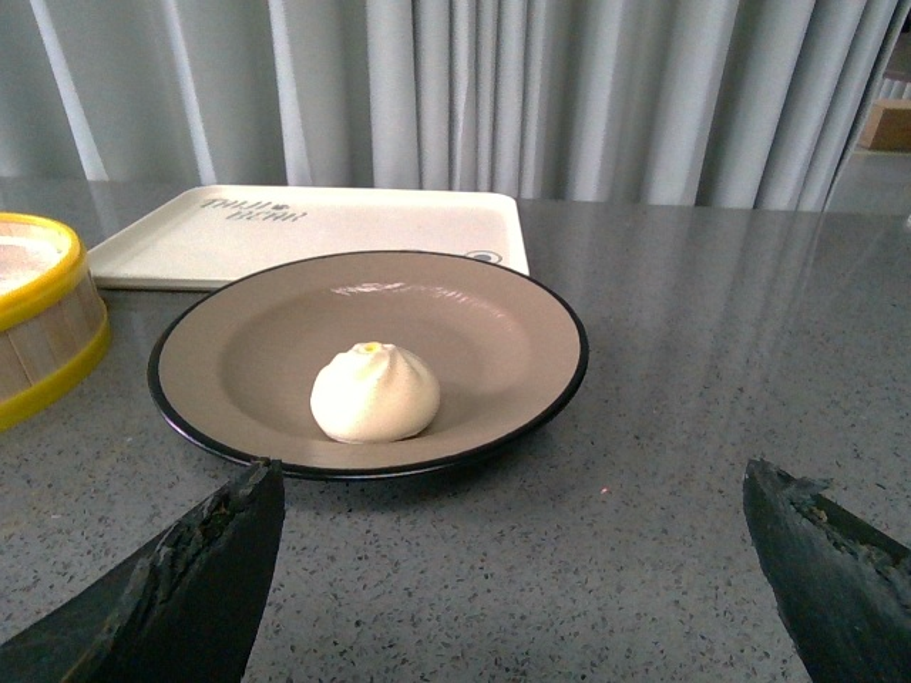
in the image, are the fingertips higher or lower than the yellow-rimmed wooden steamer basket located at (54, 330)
lower
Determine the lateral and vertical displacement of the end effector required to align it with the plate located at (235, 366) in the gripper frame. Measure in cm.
left by 13.1 centimeters, then down by 9.6 centimeters
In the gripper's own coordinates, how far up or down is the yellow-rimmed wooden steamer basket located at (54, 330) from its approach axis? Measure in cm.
down by 8.5 centimeters
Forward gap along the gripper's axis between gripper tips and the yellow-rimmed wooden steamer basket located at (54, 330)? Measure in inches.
8.3 inches
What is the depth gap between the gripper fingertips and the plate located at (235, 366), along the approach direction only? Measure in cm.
19.1 centimeters
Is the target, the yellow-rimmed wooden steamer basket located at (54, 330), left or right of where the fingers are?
left
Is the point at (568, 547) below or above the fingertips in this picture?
below
